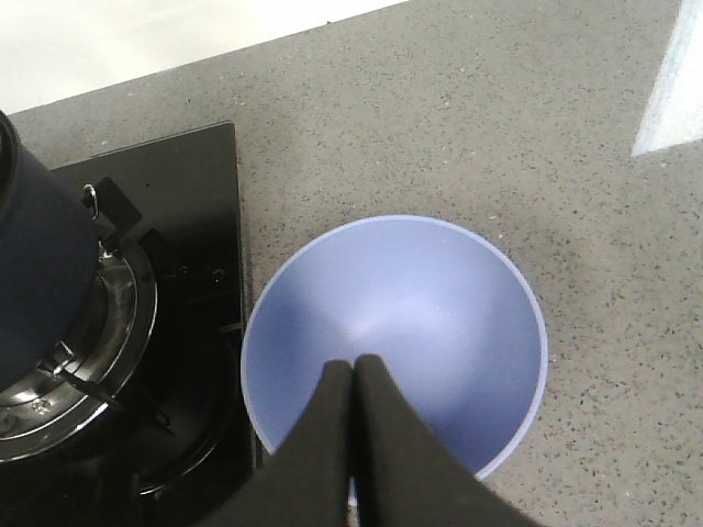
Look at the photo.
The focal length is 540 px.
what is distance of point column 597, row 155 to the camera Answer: It's 0.389 meters away.
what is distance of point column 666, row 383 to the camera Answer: It's 0.298 meters away.
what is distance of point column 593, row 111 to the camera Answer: It's 0.412 meters away.
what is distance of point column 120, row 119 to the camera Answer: It's 0.515 meters away.
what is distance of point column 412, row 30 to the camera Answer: It's 0.505 meters away.
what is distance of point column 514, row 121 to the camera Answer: It's 0.421 meters away.
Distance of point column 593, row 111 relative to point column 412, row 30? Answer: It's about 0.187 meters.
